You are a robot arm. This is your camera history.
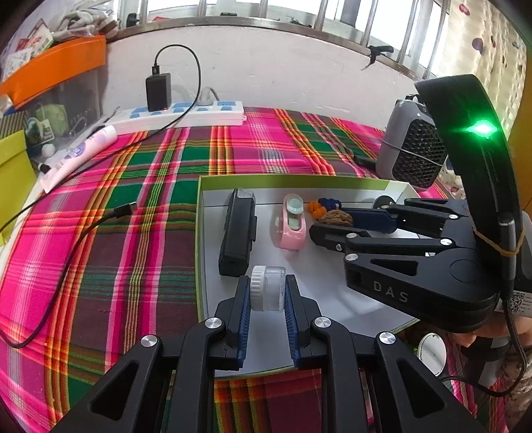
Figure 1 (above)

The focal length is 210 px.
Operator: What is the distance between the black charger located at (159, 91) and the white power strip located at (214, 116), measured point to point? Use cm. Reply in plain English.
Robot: I get 11.2 centimetres.
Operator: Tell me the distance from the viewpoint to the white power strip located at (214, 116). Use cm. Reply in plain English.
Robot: Somewhere near 31.4 centimetres.
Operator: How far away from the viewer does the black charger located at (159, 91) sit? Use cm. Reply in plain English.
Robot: The black charger located at (159, 91) sits about 27.6 centimetres away.
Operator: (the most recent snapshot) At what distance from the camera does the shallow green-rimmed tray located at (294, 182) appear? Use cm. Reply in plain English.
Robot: The shallow green-rimmed tray located at (294, 182) sits about 18.9 centimetres away.
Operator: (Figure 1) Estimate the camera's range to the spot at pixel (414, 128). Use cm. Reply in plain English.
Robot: Roughly 20.8 centimetres.
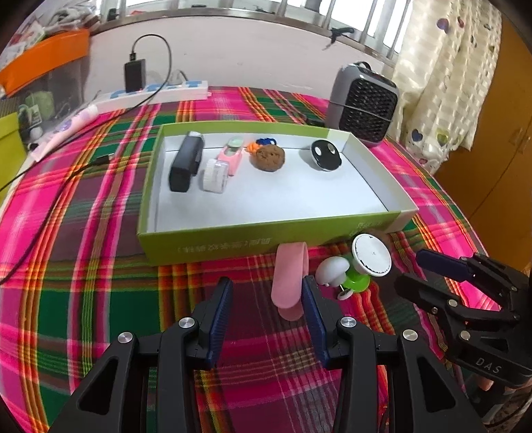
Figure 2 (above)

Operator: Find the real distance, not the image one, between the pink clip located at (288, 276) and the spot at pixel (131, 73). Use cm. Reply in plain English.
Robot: Approximately 43.5 centimetres.
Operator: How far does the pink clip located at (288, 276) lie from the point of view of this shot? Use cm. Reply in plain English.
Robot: Looks like 12.5 centimetres.
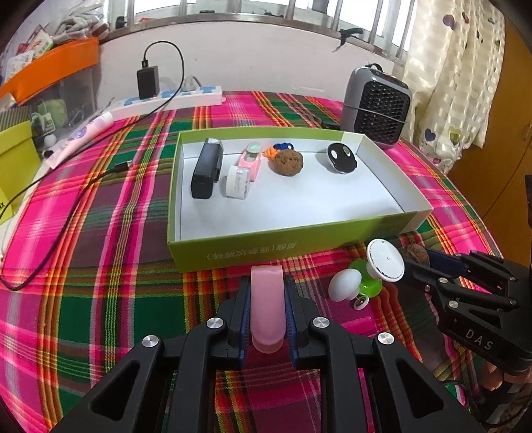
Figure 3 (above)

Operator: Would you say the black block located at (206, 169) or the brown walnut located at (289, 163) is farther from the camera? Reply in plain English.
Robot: the brown walnut
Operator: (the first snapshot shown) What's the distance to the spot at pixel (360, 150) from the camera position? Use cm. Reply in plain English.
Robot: 35.2 centimetres, roughly.
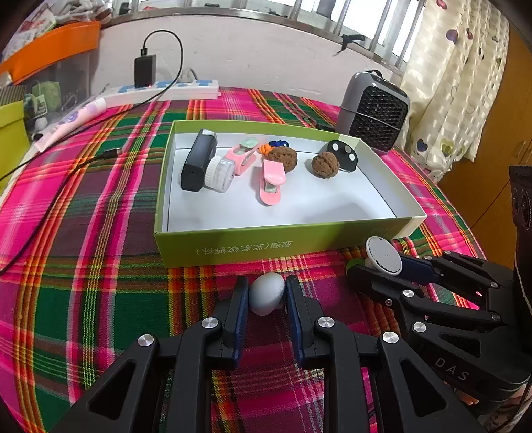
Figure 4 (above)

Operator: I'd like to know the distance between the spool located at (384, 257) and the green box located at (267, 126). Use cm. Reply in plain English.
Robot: I'd say 17.5 centimetres.
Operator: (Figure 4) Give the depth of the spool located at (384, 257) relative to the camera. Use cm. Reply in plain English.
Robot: The depth is 12.5 centimetres.
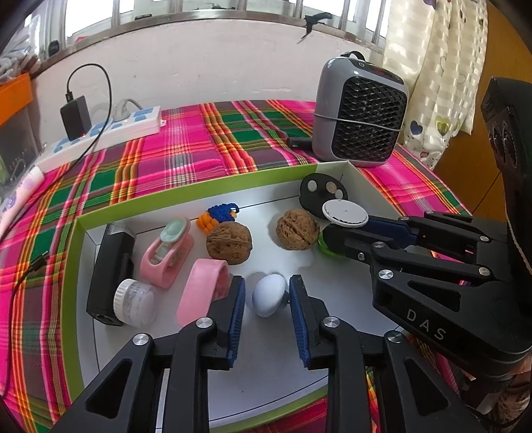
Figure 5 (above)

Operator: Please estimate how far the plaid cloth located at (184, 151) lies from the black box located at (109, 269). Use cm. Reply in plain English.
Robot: My estimate is 17.9 centimetres.
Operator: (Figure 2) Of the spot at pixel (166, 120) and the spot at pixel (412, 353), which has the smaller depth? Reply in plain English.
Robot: That's the spot at pixel (412, 353).
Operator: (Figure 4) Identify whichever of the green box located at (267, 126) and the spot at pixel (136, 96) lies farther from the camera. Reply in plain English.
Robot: I'd go with the spot at pixel (136, 96).
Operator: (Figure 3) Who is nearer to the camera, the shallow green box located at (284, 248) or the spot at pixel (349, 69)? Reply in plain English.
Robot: The shallow green box located at (284, 248), it seems.
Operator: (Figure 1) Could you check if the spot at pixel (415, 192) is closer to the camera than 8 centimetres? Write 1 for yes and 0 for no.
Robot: 0
